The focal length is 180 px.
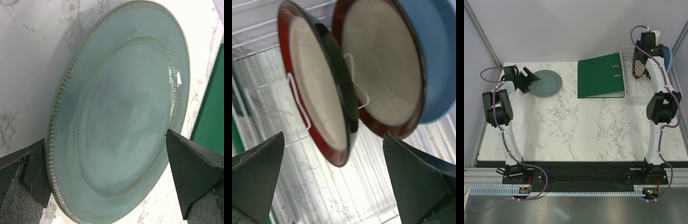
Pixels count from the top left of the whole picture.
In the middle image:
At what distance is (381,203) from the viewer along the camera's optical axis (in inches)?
13.57

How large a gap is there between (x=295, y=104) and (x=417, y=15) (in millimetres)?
226

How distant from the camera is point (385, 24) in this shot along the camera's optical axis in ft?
0.636

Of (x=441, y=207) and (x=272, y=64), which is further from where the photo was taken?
(x=272, y=64)

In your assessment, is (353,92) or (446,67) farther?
(446,67)

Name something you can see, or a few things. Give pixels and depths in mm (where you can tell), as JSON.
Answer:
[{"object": "satin light blue plate", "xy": [448, 51], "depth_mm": 190}, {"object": "white coated-wire dish rack", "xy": [256, 93]}]

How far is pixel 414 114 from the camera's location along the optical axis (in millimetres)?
197

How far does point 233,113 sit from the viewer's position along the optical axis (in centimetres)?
24.0

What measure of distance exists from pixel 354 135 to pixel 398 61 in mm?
92

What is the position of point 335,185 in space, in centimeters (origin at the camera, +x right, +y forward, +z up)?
(-1.5, 33.4, -13.4)

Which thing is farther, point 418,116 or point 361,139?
point 361,139

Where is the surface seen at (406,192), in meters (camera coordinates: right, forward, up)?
(0.035, 0.102, -0.045)

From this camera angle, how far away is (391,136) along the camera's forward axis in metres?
0.134

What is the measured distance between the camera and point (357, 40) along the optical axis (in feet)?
0.857

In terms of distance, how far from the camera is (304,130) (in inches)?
13.11

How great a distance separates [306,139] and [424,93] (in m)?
0.226

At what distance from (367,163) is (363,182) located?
0.037 m

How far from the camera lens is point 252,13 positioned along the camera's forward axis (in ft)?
0.780
